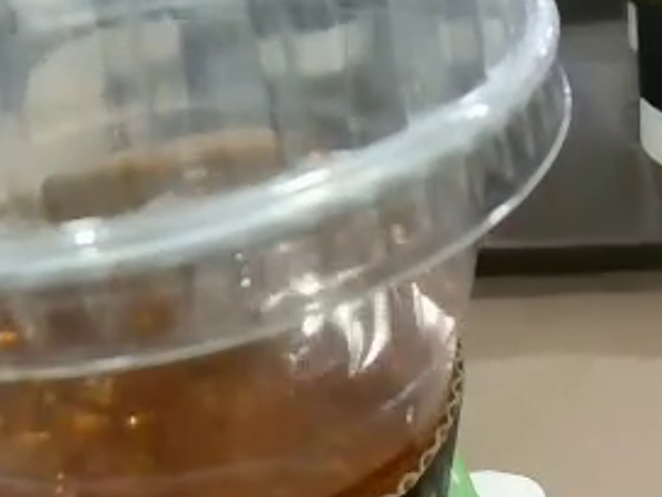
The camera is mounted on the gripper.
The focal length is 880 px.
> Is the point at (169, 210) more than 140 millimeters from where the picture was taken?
nope
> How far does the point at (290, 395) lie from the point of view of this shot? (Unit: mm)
83
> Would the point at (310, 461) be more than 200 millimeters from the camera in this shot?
nope
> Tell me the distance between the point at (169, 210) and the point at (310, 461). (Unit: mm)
31
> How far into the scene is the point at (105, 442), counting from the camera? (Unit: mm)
80
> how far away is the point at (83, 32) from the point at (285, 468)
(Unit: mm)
46
